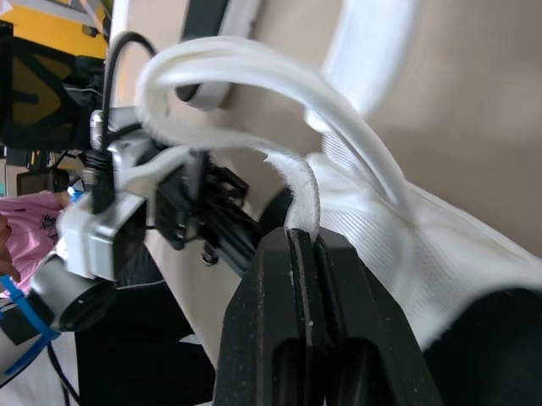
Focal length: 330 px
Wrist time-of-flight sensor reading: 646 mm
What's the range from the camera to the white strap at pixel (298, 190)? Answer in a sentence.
In camera coordinates, the white strap at pixel (298, 190) has a depth of 8.7cm.

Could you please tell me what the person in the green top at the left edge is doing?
The top at the left edge is pink rather than green, and too little of the person is visible to say what they are doing.

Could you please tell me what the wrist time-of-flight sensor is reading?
The wrist time-of-flight sensor reads 646 mm.

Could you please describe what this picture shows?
A black gripper holds the end of a looped white strap above a beige surface, with white fabric, another robotic arm and part of a person in pink visible around it.

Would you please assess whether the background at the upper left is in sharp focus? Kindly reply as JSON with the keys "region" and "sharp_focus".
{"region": "upper left background", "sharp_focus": false}

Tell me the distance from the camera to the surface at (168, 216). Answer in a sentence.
Looking through the camera, the surface at (168, 216) is about 21.7cm away.

